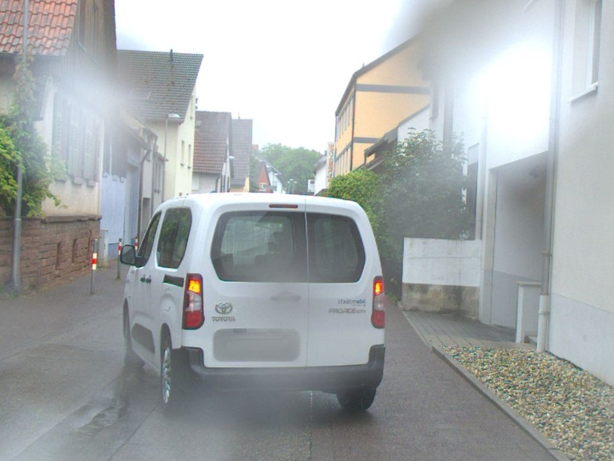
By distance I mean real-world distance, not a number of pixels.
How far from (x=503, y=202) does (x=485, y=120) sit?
1621 mm

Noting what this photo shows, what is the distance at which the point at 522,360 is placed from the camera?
11.5 metres

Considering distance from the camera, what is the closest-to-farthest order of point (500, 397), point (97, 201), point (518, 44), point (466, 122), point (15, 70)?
point (500, 397) < point (518, 44) < point (15, 70) < point (466, 122) < point (97, 201)

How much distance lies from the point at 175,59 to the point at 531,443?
54.1 m

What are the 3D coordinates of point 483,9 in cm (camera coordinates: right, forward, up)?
(374, 2024, 445)

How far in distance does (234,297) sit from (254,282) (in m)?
0.20

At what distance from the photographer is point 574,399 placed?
887cm

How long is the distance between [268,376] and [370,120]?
4640 cm

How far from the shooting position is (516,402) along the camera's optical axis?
28.3ft

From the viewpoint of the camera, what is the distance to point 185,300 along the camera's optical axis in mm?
7383

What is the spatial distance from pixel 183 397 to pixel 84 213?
57.0 ft

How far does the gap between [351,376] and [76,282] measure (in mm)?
15467

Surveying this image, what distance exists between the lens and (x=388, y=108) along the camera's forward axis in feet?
174

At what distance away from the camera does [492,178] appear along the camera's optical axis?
1822 centimetres

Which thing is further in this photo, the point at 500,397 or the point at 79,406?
the point at 500,397

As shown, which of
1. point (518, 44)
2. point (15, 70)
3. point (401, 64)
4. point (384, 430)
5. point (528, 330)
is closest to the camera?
point (384, 430)

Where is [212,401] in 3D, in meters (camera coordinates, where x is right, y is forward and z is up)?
(-0.71, 7.35, -1.23)

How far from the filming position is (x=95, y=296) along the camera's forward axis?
18724 mm

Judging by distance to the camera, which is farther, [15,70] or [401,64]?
[401,64]

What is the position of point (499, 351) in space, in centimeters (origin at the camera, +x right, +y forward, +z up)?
(246, 1224, -148)

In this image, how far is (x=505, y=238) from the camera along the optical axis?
59.9ft

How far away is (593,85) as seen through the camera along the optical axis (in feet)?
38.8
